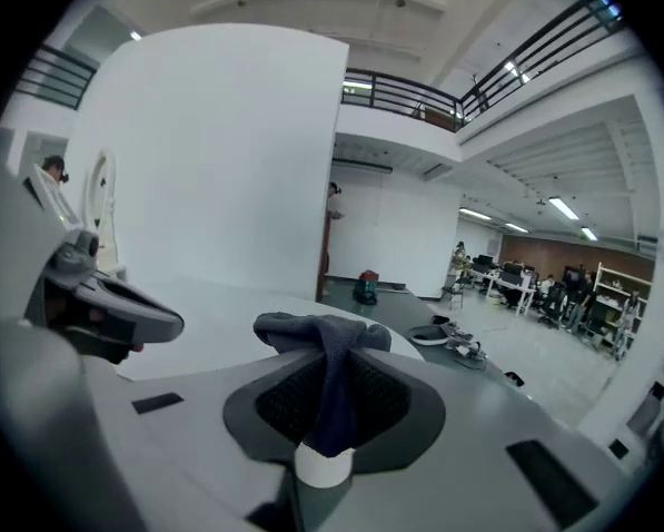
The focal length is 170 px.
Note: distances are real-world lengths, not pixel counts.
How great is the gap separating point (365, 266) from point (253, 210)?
3071 millimetres

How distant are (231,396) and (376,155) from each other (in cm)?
330.7

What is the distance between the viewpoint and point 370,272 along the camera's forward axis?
279.1cm

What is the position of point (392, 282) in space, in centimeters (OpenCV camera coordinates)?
(132.0, 35.6, 354.0)

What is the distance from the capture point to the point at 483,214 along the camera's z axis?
349.3cm

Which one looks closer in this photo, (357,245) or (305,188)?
(305,188)

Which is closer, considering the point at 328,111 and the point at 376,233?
the point at 328,111

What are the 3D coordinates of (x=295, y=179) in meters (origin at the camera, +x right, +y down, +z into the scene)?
(-0.142, -0.329, 0.596)

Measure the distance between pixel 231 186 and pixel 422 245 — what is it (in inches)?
143.24

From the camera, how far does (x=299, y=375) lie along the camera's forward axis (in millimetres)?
76

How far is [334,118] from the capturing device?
54.3cm

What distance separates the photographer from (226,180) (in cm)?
59.1

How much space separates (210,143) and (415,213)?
3.569 metres

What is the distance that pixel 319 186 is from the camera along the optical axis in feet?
1.975

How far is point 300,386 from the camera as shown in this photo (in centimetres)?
7.6

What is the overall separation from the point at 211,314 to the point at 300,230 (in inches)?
16.58

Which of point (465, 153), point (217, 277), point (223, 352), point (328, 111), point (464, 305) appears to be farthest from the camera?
point (464, 305)

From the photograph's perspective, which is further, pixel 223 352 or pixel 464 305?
pixel 464 305

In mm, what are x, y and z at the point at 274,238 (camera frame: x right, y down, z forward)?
(-228, -107, 640)

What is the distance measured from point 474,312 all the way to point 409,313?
2.036 m

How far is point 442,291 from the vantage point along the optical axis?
3.546 meters

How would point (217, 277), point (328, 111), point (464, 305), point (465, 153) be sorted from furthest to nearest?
point (464, 305)
point (465, 153)
point (217, 277)
point (328, 111)

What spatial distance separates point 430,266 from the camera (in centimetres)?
343.8
